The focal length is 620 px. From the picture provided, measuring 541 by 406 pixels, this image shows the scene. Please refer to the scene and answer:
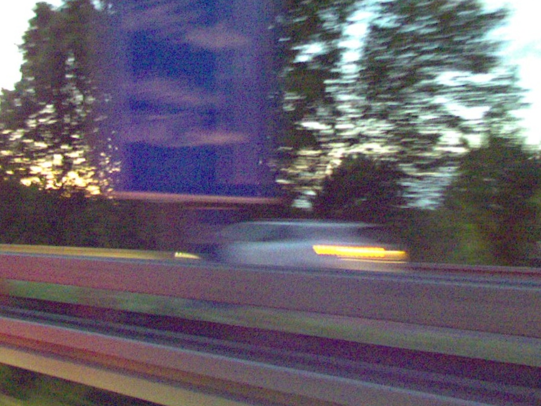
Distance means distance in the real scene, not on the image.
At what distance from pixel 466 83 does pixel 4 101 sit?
59.6 feet

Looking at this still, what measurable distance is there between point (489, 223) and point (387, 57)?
50.6ft

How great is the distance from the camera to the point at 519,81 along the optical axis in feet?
64.6

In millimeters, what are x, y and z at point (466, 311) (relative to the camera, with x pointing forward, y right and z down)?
(12410, 3537, 1947)

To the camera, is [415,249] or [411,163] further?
[411,163]

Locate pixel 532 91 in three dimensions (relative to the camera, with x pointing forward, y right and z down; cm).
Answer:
(2024, 762, -323)

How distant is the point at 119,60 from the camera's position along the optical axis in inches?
173

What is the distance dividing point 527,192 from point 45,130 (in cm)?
1973

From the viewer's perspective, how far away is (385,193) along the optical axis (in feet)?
62.9

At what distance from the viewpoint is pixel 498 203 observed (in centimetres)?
2858

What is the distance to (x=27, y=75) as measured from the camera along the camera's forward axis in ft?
82.2

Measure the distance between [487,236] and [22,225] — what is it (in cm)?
2023

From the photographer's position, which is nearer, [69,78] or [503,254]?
[69,78]

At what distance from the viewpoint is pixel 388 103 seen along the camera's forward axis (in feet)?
62.2

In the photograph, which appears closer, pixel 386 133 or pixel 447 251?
pixel 447 251

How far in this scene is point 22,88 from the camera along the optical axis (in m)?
24.6

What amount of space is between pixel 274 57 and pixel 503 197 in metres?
24.4

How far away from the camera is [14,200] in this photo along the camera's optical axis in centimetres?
2726

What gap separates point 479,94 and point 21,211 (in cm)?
1905

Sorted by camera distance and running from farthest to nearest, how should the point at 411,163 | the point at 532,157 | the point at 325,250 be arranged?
the point at 532,157
the point at 411,163
the point at 325,250

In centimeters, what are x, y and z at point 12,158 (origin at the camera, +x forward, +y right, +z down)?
(2906, -1266, -215)

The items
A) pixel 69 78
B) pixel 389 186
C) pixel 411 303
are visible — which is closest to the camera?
pixel 411 303

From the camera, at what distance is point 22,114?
24045 mm
